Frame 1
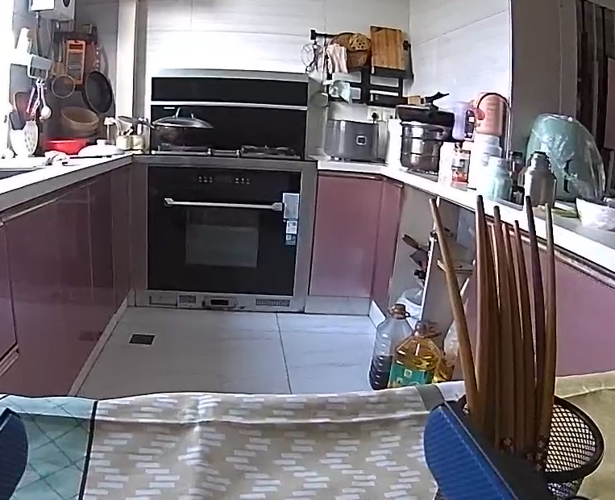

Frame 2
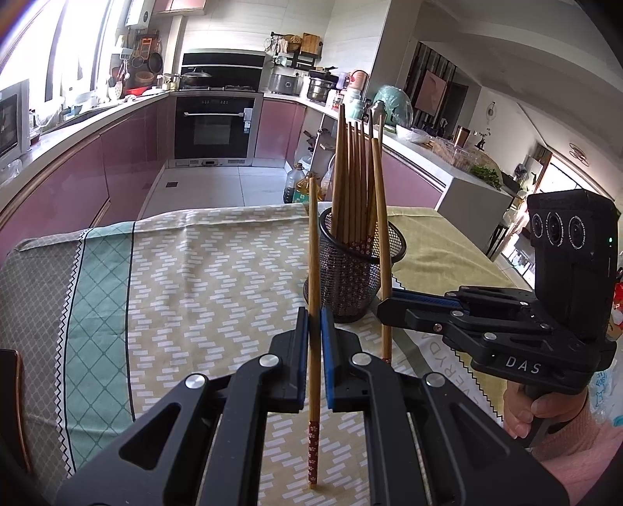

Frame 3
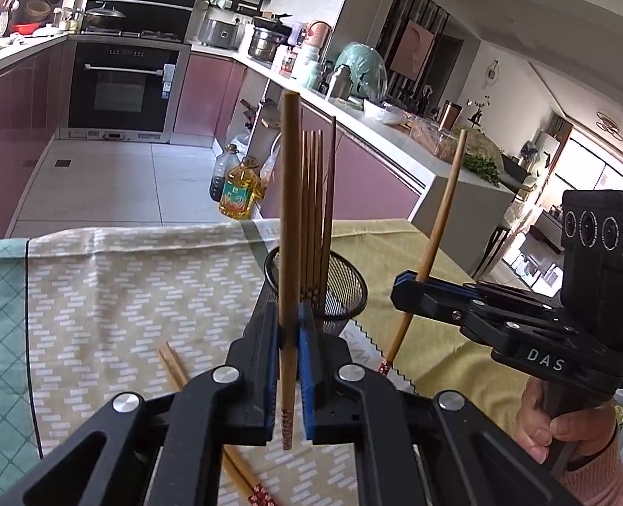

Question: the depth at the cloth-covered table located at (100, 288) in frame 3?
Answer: about 0.27 m

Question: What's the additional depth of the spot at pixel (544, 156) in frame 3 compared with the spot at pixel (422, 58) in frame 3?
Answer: about 1.45 m

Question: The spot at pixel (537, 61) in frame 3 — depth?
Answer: about 3.06 m

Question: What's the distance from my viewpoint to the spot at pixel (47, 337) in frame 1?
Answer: about 1.28 m

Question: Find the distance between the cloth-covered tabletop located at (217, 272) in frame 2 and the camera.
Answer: about 0.27 m

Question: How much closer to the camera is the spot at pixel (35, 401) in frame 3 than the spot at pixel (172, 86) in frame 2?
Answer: 1.51 m

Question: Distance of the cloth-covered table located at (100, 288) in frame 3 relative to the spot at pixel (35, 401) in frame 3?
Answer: about 0.14 m

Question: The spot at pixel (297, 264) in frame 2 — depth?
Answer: about 0.31 m

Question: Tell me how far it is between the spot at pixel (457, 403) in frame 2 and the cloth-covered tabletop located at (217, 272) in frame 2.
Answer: about 0.27 m

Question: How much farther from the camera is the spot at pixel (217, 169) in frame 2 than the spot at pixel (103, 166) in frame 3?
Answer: 0.48 m

